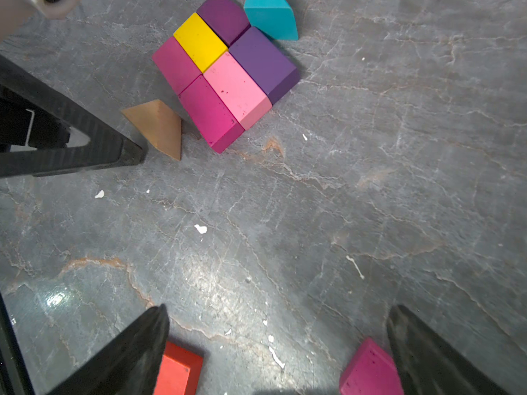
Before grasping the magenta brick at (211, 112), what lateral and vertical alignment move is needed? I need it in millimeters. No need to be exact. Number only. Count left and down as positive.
[56, -49]
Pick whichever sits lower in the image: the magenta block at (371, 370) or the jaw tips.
The magenta block at (371, 370).
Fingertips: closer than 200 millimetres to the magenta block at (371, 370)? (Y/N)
Y.
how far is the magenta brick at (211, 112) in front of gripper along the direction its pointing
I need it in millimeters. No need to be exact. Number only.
133
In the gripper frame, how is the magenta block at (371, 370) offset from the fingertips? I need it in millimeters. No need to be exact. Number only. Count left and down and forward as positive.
[-48, 49, 7]
